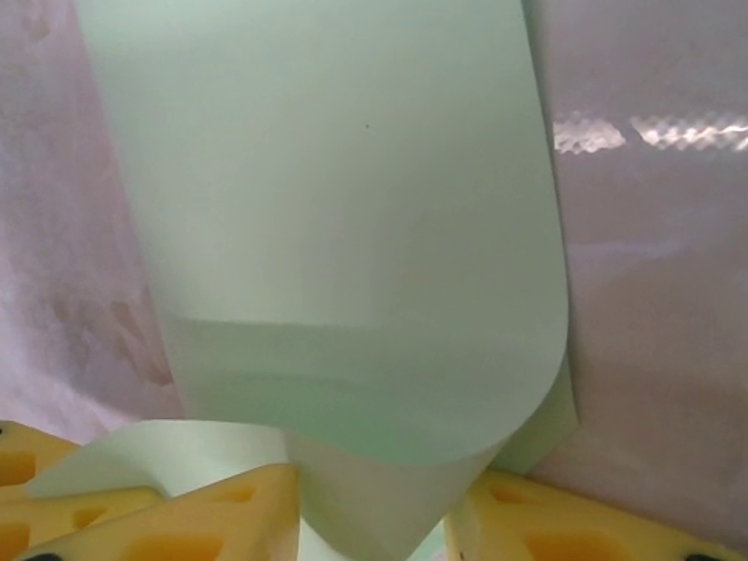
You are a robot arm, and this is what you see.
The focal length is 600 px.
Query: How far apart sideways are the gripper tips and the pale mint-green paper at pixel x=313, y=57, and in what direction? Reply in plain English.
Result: With respect to the gripper tips, the lateral displacement of the pale mint-green paper is 0.9 cm left.
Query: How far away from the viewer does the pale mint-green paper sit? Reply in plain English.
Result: Relative to the camera, the pale mint-green paper sits at a depth of 9.0 cm.
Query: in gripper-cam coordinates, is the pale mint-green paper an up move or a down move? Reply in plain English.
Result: As shown by the wrist cam, the gripper reaches the pale mint-green paper in aim by moving up.
